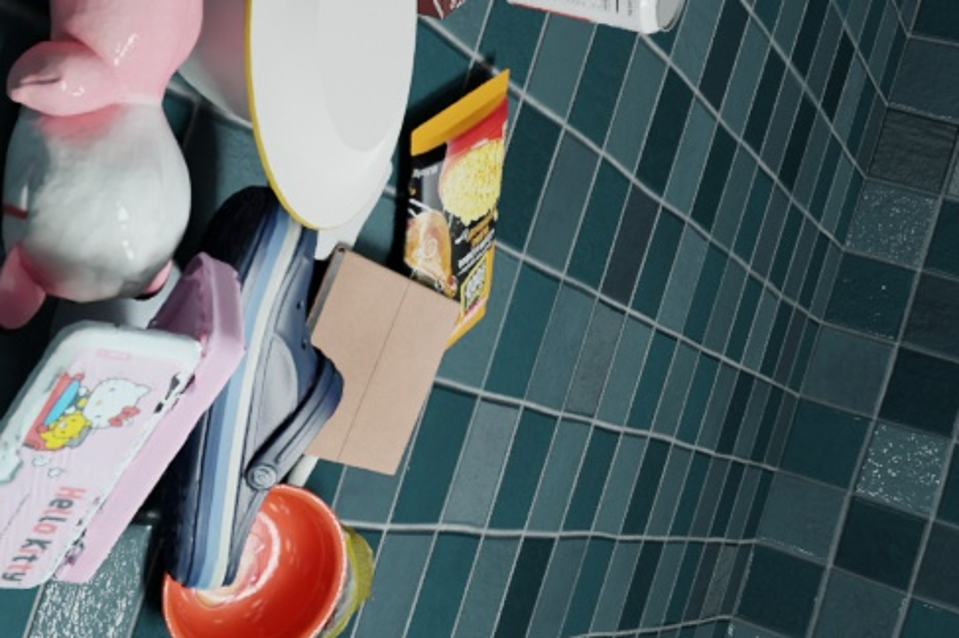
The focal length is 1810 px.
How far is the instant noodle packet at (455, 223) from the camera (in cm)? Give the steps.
Opposite edges: (481, 80), (453, 344)
True size: about 20.5 cm
Size in pixels = sqrt((481 - 453)^2 + (344 - 80)^2) = 265 px
Distance = focal length * true size / size in pixels = 1810 * 20.5 / 265 = 140.0 cm
